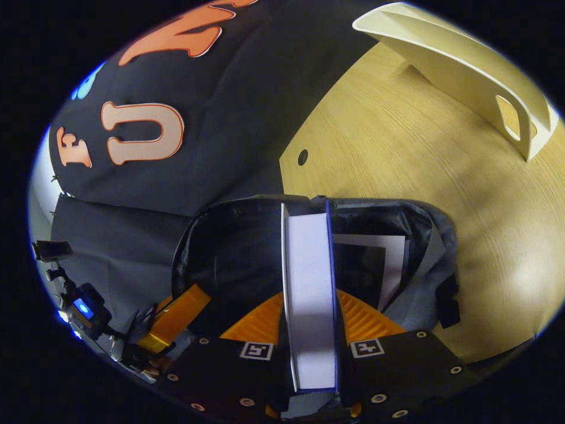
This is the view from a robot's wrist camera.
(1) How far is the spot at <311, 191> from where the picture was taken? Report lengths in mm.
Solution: 512 mm.
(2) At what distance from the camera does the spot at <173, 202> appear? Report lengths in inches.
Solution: 32.1 in.
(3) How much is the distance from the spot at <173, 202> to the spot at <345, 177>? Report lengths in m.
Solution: 0.799 m.
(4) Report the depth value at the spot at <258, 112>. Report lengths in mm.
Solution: 516 mm.
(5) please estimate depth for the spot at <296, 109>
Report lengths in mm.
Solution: 530 mm.
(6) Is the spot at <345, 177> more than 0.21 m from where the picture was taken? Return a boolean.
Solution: True
